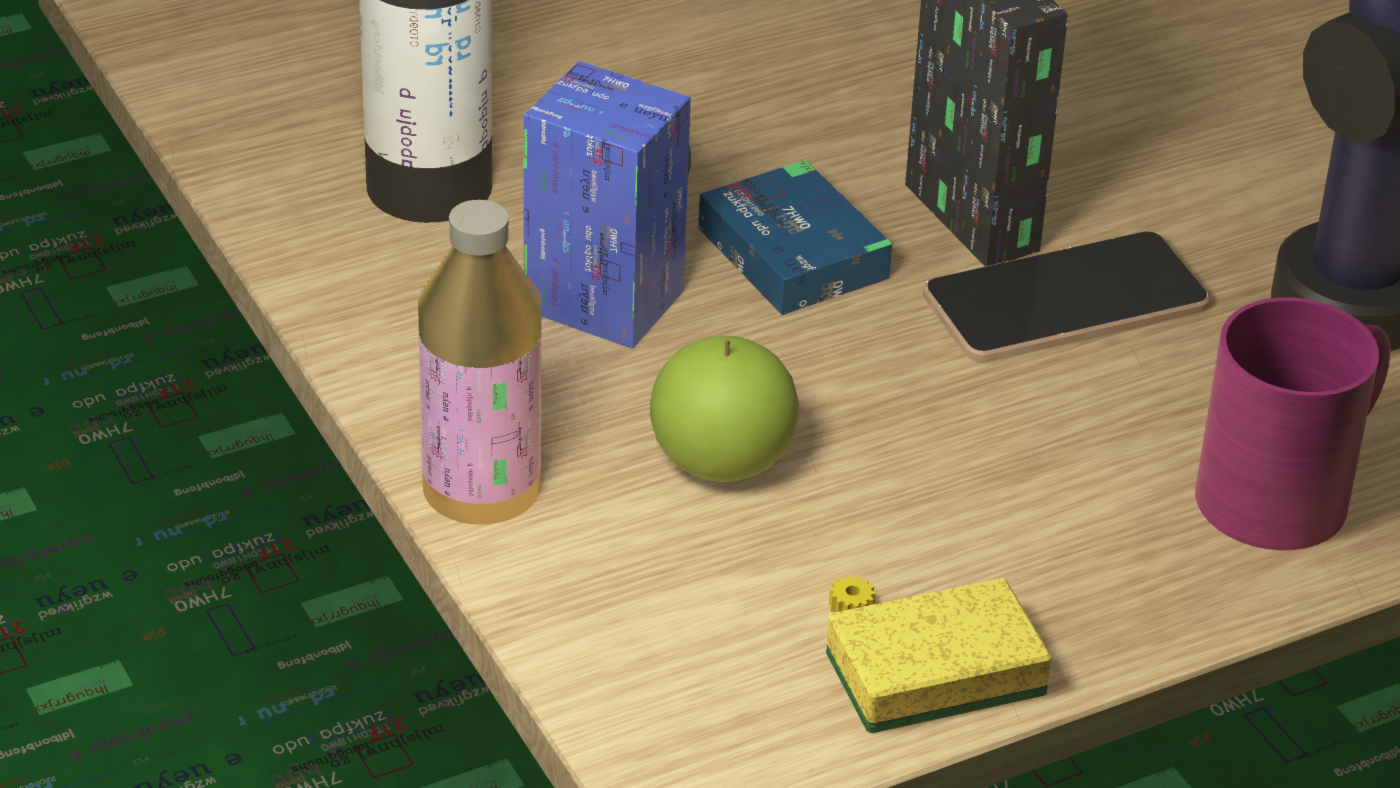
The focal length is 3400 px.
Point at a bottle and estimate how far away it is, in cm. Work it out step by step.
Location: (480, 374)
Opposite edges: (419, 362), (540, 362)
Apparent size = 540 - 419 = 121 px
Physical size: about 6.3 cm
Distance from the camera = focal length * physical size / apparent size = 3400 * 6.3 / 121 = 177.0 cm
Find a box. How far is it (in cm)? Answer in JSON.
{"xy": [986, 119], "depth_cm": 195.4}
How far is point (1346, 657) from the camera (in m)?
2.836
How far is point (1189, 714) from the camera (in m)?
2.777
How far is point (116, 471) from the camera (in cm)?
296.8
